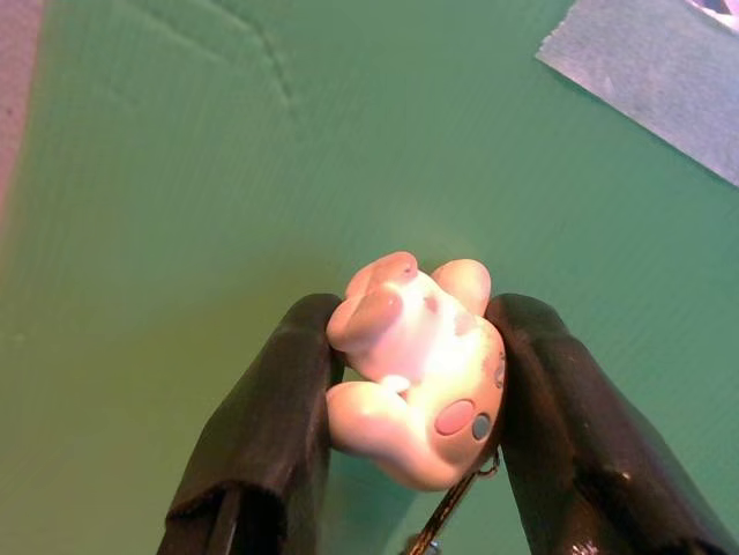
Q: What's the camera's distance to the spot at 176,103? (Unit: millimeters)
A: around 92mm
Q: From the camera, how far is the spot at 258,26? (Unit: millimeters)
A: around 86mm
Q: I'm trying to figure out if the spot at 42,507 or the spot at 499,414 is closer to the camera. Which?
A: the spot at 499,414
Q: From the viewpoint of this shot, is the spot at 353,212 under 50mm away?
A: nope
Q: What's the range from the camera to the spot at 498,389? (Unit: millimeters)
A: around 80mm
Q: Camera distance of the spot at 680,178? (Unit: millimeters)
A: around 95mm
